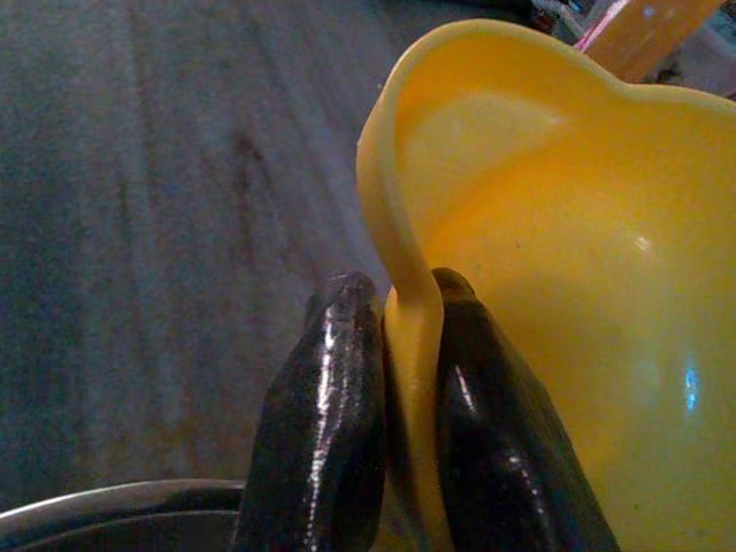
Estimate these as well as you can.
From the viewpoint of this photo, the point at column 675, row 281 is 13.1 cm away.
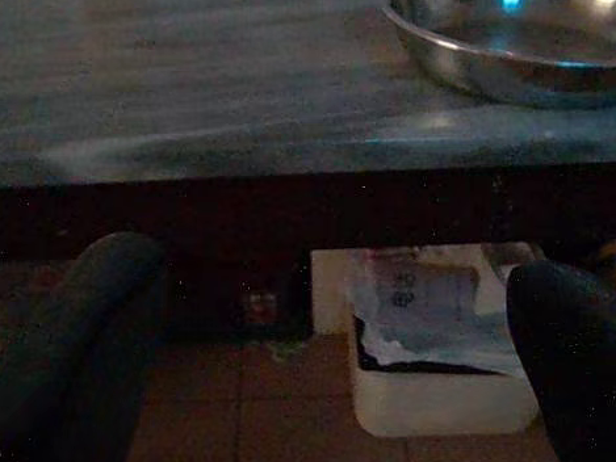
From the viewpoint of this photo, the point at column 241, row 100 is 25.5 cm away.
